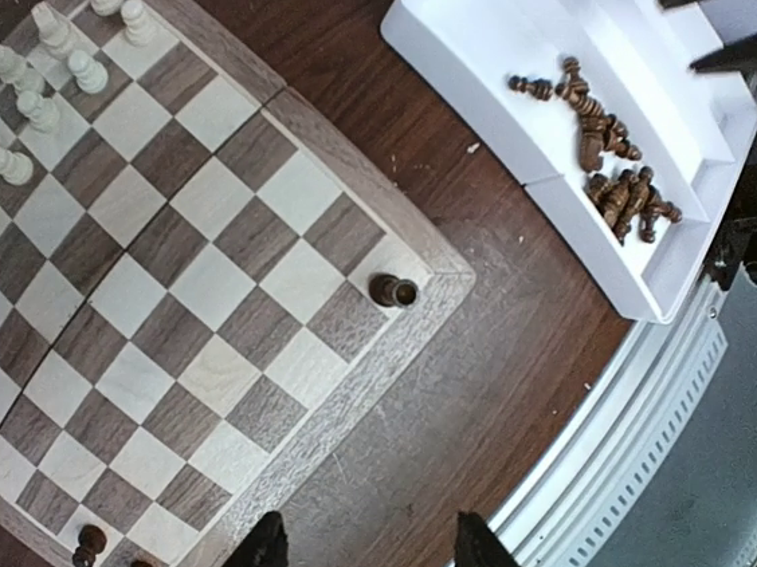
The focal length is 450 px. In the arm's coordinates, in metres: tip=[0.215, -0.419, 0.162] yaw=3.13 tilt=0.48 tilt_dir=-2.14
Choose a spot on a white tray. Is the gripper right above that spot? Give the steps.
White tray: at (473, 26)
Where the gripper would land: (303, 400)
Offset right in the picture ~ 0.105 m
Offset up in the picture ~ 0.227 m
Picture right, in the arm's axes = (cos(yaw), sin(yaw)) = (cos(3.13), sin(3.13)) = (-1.000, 0.012)
Picture up, in the arm's axes = (-sin(yaw), cos(yaw)) = (-0.012, -1.000)
Move = offset right * picture right + offset up * picture up = 0.105 * (-1.000, 0.012) + 0.227 * (-0.012, -1.000) = (-0.108, -0.226) m
New position = tip + move = (0.215, -0.419) + (-0.108, -0.226) = (0.107, -0.645) m
Length of the move = sqrt((-0.108)**2 + (-0.226)**2) = 0.250 m
Lined up (within 0.02 m)? 0.250 >= 0.02, so no
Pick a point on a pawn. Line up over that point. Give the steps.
Pawn: at (40, 111)
Where the gripper would land: (303, 400)
Offset right in the picture ~ -0.132 m
Offset up in the picture ~ 0.138 m
Picture right, in the arm's axes = (cos(yaw), sin(yaw)) = (cos(3.13), sin(3.13)) = (-1.000, 0.012)
Picture up, in the arm's axes = (-sin(yaw), cos(yaw)) = (-0.012, -1.000)
Move = offset right * picture right + offset up * picture up = -0.132 * (-1.000, 0.012) + 0.138 * (-0.012, -1.000) = (0.130, -0.140) m
New position = tip + move = (0.215, -0.419) + (0.130, -0.140) = (0.345, -0.559) m
Length of the move = sqrt(0.130**2 + (-0.140)**2) = 0.191 m
Lined up before the move (within 0.02 m)? 0.191 >= 0.02, so no
